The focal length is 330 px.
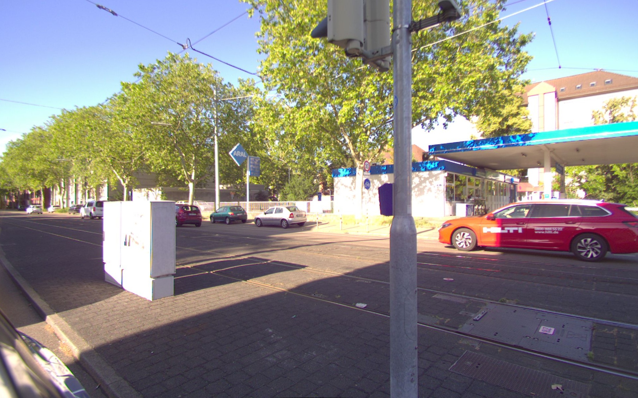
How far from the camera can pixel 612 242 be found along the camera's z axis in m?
7.67

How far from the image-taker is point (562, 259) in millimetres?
8024

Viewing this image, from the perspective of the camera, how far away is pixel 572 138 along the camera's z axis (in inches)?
707

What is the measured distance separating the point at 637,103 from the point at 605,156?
2615cm

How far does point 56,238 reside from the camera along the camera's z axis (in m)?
13.9

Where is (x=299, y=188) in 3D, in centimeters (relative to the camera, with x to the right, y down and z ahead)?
(-143, -89, 3221)

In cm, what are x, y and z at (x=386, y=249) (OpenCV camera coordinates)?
(215, 148, 977)

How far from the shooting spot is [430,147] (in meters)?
23.1

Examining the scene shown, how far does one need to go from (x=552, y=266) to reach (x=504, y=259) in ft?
3.43

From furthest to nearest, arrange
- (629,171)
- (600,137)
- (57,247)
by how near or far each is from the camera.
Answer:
(629,171), (600,137), (57,247)

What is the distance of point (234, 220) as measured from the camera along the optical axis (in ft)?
83.9

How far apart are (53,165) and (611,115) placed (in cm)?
8551

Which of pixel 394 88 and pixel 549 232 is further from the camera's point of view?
pixel 549 232

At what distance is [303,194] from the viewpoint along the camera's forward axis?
3193 centimetres

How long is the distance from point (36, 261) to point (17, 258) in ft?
4.35

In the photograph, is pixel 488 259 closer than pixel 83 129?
Yes

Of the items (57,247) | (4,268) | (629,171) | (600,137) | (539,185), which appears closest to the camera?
(4,268)

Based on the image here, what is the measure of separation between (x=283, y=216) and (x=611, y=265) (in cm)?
1647

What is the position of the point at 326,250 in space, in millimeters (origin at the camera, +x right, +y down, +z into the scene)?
(359, 1472, 9460)

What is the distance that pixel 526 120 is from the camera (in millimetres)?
48793

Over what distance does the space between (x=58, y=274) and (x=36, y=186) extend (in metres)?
90.8

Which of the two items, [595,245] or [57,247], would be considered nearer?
[595,245]

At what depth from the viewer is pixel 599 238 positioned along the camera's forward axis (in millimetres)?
7610
